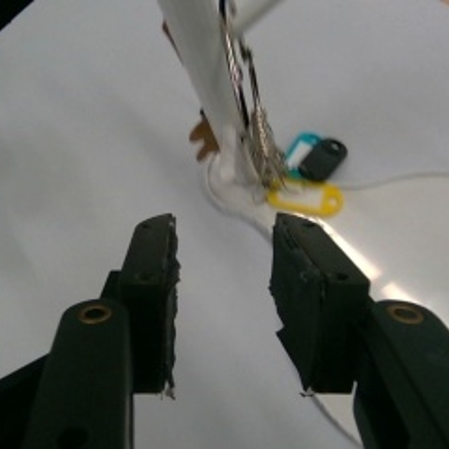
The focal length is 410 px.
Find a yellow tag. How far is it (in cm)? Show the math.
Location: (313, 199)
Edges: (268, 192), (342, 202)
Span in pixels = sqrt((342 - 268)^2 + (202 - 192)^2) = 75 px
Physical span: about 4.8 cm
Depth = focal length * physical span / span in pixels = 410 * 4.8 / 75 = 26.2 cm
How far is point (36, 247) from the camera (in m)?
0.328
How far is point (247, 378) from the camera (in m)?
0.251
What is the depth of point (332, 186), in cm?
26.8
